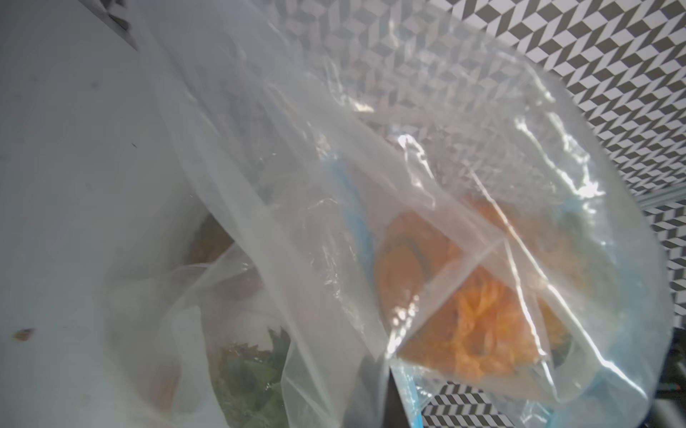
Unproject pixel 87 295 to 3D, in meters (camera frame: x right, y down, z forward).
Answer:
(-0.285, 0.069, 0.252)

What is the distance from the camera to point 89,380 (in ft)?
0.772

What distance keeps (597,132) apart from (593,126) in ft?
0.055

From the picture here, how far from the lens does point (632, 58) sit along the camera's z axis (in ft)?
1.147

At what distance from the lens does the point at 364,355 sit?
21.7 cm

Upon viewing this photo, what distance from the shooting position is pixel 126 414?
247 mm

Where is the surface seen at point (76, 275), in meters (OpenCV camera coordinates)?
(-0.294, 0.049, 0.250)

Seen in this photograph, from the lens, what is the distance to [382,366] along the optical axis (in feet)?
0.292

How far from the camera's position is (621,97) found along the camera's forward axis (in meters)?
0.380

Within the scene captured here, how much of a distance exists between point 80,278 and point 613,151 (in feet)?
2.597

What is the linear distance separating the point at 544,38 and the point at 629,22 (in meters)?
0.098

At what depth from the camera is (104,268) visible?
26.9 centimetres

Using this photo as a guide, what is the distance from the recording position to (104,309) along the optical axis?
0.849 feet

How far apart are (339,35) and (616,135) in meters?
0.490

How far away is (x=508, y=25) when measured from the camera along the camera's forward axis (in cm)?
35.3

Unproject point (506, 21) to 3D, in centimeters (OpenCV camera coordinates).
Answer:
(21.8, -28.1, 35.1)
